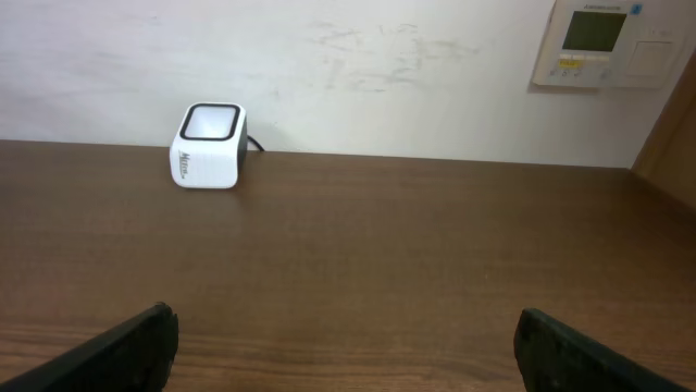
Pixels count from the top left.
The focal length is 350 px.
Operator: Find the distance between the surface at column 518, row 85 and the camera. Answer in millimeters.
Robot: 571
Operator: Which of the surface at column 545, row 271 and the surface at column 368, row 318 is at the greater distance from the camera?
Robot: surface at column 545, row 271
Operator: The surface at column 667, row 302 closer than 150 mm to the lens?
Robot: no
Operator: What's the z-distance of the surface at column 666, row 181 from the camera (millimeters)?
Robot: 580
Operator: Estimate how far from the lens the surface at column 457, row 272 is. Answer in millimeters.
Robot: 373
